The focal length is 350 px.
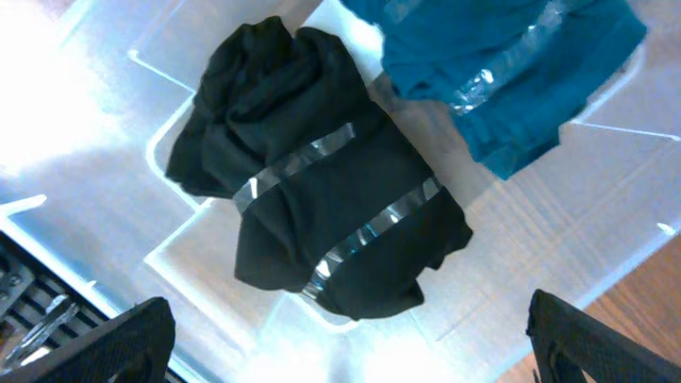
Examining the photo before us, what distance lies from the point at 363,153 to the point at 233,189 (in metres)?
0.096

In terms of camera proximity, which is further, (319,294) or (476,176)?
(476,176)

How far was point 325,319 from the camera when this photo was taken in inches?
12.85

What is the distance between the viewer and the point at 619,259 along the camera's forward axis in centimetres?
31.6

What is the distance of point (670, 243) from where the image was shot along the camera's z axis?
31.3 centimetres

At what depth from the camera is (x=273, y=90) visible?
232mm

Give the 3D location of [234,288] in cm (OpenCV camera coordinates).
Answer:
(-7.1, 6.8, 23.8)

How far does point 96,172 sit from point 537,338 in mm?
345

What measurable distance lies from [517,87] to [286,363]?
0.309 meters

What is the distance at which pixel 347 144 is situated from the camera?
0.224 meters

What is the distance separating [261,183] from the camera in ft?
0.744

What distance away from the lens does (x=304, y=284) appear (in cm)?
23.8

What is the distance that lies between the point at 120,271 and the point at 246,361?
146 mm

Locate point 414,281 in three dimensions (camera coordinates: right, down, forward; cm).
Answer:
(5.6, 6.6, 24.9)

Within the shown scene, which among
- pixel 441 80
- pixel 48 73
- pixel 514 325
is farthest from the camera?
pixel 514 325

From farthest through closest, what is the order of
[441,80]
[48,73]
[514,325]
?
[514,325]
[48,73]
[441,80]

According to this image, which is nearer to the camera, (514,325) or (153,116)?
(153,116)

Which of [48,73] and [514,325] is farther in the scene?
[514,325]

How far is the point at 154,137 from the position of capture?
29.7 cm

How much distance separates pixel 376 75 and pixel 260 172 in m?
0.130

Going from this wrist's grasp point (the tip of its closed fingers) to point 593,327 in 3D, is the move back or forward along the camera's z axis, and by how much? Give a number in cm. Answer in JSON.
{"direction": "back", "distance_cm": 2.6}

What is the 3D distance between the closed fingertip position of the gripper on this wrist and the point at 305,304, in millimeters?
242

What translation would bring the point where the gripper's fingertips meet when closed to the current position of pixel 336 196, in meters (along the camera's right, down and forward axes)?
(0.000, -0.031, 0.124)

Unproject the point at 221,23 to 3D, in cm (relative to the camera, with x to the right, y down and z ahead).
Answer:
(-9.5, -13.6, 28.1)

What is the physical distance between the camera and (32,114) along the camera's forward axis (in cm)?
29.3

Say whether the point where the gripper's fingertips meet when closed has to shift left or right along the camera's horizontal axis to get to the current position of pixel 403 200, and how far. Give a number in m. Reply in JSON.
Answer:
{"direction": "right", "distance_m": 0.042}

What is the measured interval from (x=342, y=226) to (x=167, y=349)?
0.452 ft
